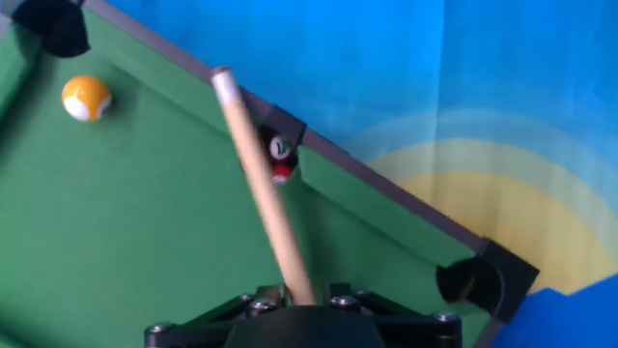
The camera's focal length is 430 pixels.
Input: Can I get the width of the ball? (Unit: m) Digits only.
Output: 0.025
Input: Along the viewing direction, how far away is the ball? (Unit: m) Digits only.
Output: 0.247
